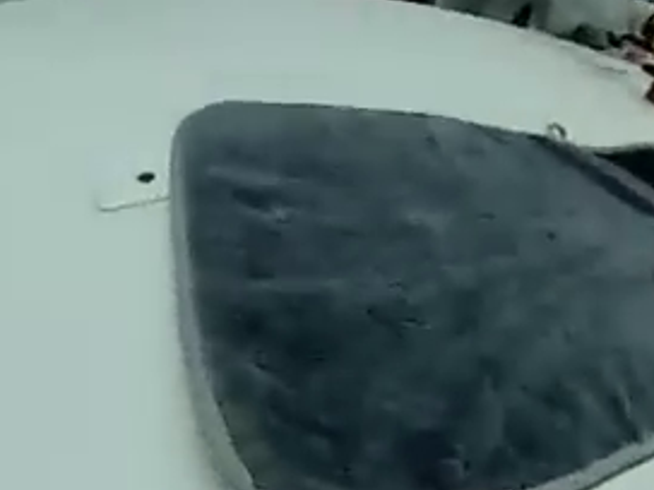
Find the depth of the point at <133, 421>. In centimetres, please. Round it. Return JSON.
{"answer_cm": 16}
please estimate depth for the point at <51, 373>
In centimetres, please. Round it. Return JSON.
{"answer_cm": 17}
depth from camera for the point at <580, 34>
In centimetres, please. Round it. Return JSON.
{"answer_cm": 128}
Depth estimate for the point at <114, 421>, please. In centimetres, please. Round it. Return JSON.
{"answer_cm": 16}
